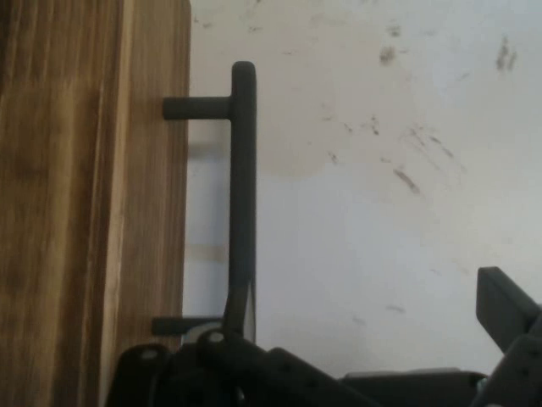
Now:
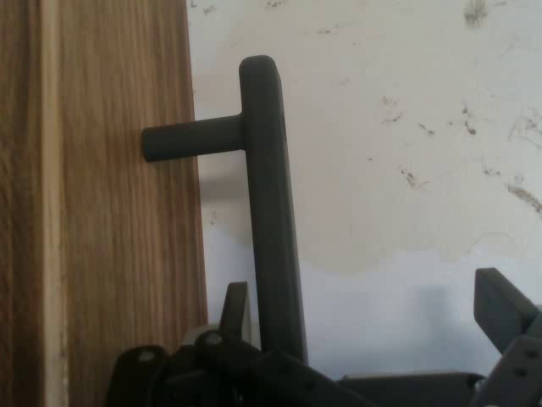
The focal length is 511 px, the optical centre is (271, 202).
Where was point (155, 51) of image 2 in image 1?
[173, 49]
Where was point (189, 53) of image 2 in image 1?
[190, 54]
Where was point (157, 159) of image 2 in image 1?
[171, 119]
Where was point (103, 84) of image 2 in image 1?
[149, 64]
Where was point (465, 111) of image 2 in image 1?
[373, 119]
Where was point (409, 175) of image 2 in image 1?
[333, 156]
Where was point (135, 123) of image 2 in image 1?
[160, 93]
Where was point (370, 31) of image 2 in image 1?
[318, 58]
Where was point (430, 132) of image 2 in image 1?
[350, 130]
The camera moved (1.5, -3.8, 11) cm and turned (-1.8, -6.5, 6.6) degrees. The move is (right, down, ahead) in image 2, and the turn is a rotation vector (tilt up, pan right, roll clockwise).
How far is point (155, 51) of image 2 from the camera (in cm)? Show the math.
Match in image 1: (173, 49)
Lens distortion: small
Corrected for the turn = (173, 49) rotated by (1.8, 6.5, -6.6) degrees = (214, 43)
Parallax in x = 214 - 155 = 59 px
Pixels from centre = 214 - 271 = -57 px
Depth = (focal length × move right - pixels from centre × move ahead) / parallax = (511 × 1.5 - (-57) × 11) / 59 = (766.5 - (-627)) / 59 = 1393.5 / 59 = 23.6 cm
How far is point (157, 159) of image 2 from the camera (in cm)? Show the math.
Match in image 1: (171, 119)
Lens distortion: small
Corrected for the turn = (171, 119) rotated by (1.8, 6.5, -6.6) degrees = (220, 113)
Parallax in x = 220 - 157 = 63 px
Pixels from centre = 220 - 271 = -51 px
Depth = (focal length × move right - pixels from centre × move ahead) / parallax = (511 × 1.5 - (-51) × 11) / 63 = (766.5 - (-561)) / 63 = 1327.5 / 63 = 21.1 cm
